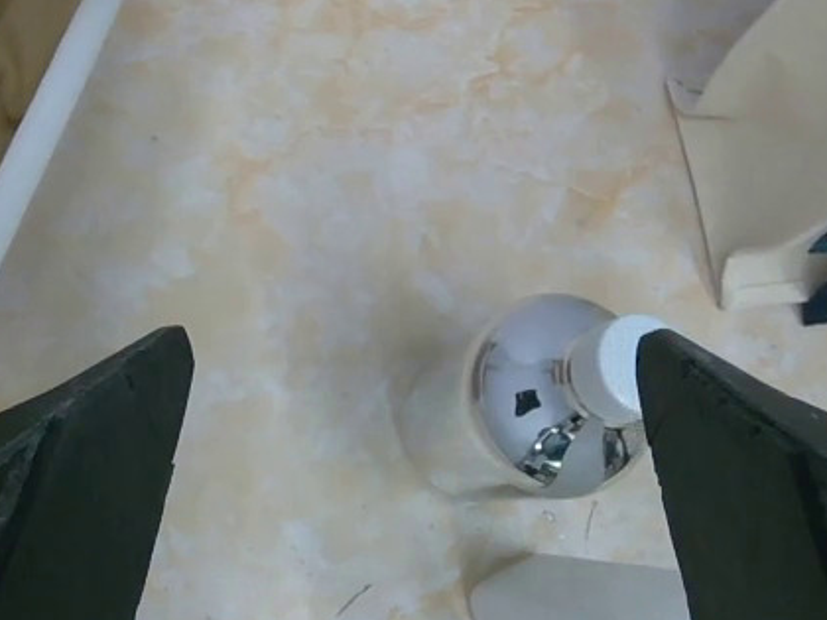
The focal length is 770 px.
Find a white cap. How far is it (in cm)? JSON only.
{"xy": [603, 353], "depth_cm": 22.1}
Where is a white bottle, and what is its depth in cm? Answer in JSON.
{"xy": [528, 412], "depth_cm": 25.8}
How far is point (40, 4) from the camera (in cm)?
27.8
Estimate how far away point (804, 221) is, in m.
0.377
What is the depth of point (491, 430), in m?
0.261
